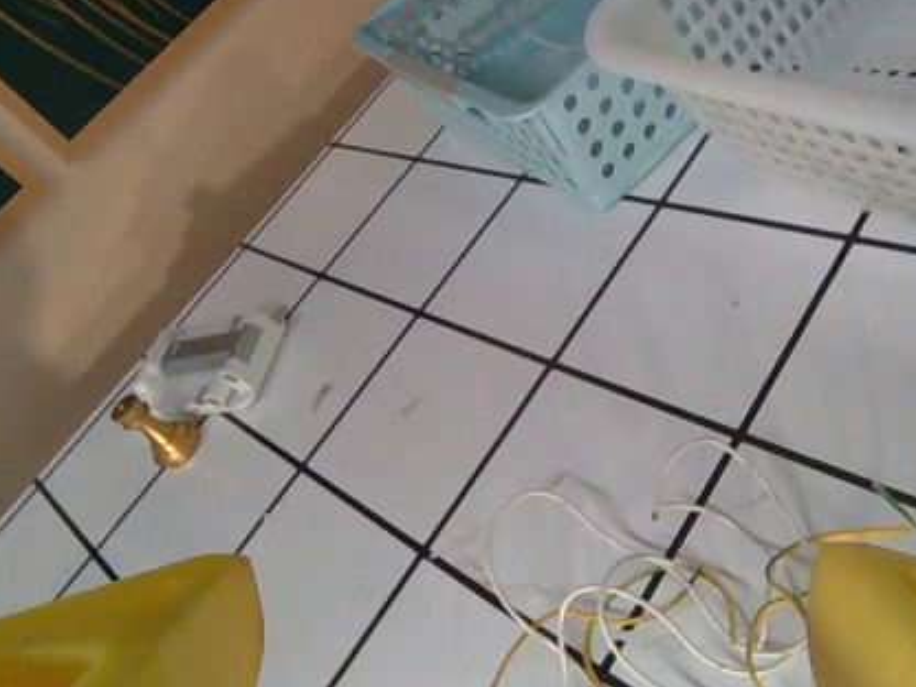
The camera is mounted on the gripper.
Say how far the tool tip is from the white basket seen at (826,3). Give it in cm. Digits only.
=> 40.0
